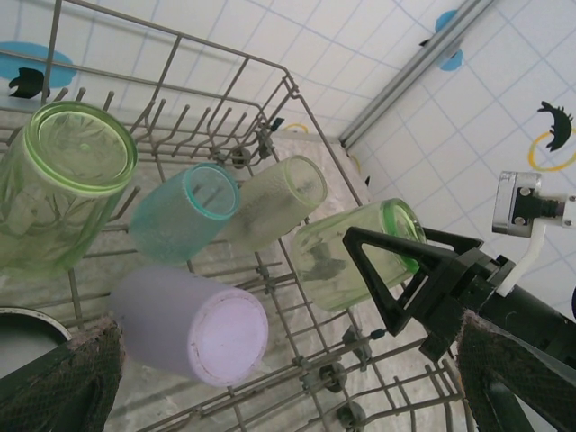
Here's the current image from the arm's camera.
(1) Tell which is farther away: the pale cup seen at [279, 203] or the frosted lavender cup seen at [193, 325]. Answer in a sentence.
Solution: It's the pale cup.
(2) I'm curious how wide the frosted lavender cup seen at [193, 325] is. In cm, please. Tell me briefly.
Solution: roughly 6.3cm
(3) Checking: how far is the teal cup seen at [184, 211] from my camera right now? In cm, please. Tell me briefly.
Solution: Around 29.0cm.
